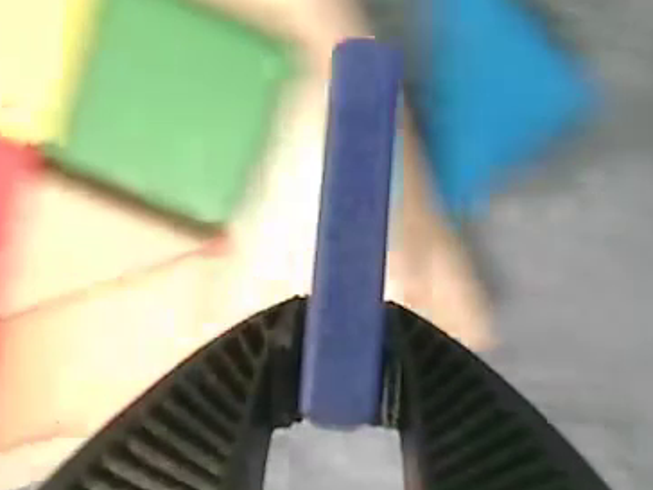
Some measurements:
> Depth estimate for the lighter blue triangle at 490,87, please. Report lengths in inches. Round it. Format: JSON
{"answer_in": 5}
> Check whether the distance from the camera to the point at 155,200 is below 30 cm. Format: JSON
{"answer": true}
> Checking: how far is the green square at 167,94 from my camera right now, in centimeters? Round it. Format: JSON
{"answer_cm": 14}
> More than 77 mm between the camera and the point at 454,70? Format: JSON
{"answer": true}
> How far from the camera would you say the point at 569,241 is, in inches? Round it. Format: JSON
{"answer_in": 6}
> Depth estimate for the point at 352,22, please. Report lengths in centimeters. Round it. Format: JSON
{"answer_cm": 14}
